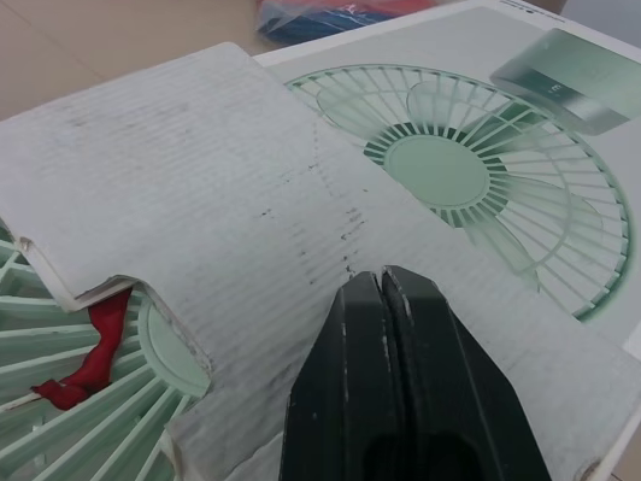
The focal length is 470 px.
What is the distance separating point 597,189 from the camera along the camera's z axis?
138 millimetres

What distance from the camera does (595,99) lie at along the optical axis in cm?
17.3

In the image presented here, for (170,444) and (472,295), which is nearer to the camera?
(170,444)

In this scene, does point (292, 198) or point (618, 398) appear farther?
point (292, 198)

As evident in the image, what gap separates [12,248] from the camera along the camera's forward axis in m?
0.110

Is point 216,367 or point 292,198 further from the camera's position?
point 292,198

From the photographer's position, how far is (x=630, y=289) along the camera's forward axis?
0.115 m

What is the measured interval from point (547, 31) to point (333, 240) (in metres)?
0.163

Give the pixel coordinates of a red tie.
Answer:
(88,364)

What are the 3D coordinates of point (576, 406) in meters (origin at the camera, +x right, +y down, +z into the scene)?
(0.050, 0.033, 0.091)

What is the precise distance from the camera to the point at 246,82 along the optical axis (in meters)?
0.147

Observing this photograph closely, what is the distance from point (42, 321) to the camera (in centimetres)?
10.7

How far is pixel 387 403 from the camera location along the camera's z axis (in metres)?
0.063

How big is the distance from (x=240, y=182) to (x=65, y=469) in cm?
7.0

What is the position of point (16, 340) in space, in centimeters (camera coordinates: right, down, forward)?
(-6.3, 2.1, 10.0)

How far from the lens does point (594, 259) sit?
12.0 centimetres

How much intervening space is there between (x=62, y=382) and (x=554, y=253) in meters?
0.118

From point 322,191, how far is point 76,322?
64 millimetres
